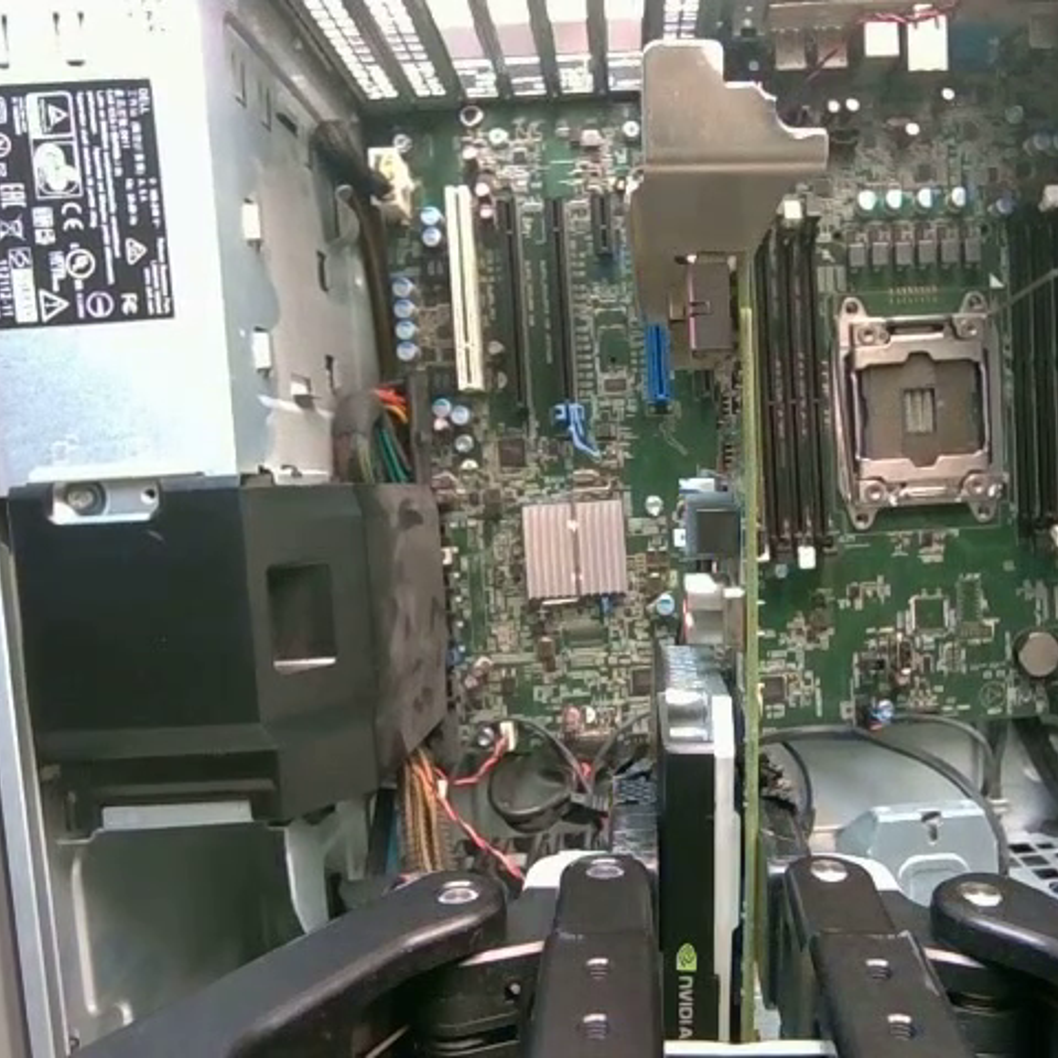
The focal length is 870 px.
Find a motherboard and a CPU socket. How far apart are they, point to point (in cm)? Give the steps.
Motherboard: at (942, 571), depth ≈ 39.5 cm
CPU socket: at (918, 406), depth ≈ 38.8 cm
Offset across the image ≈ 7.5 cm
Depth offset = 39.5 - 38.8 = 0.7 cm
Total distance = sqrt(offset across the image^2 + depth offset^2) = sqrt(7.5^2 + 0.7^2) = 7.5 cm
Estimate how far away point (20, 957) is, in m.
0.253
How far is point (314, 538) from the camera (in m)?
0.257
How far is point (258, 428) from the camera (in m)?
0.258
